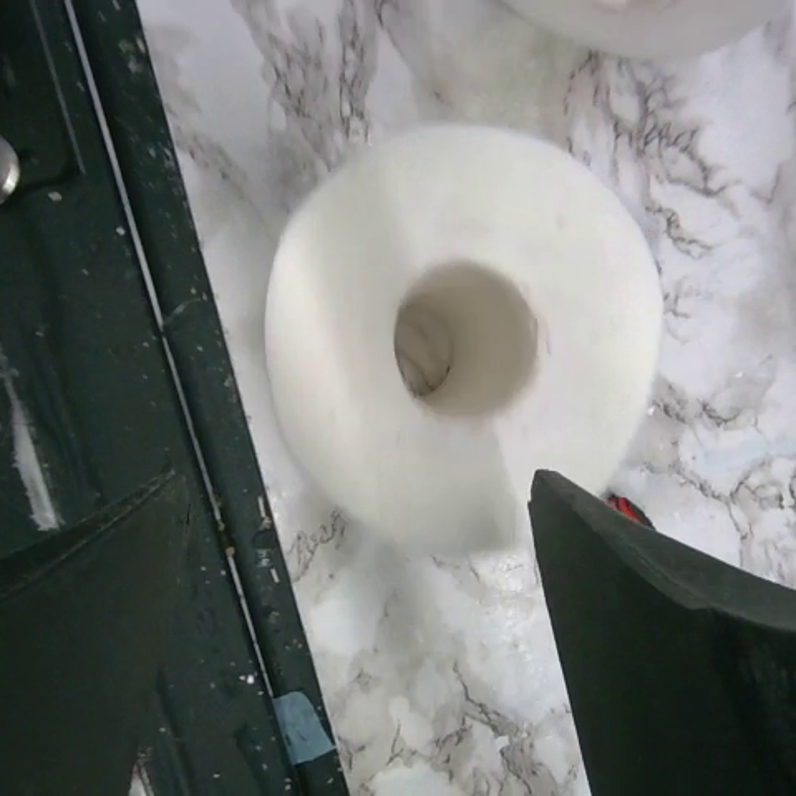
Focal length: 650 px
Q: Do you know how wide the roll seen at (521, 364) is in millimetres?
A: 102
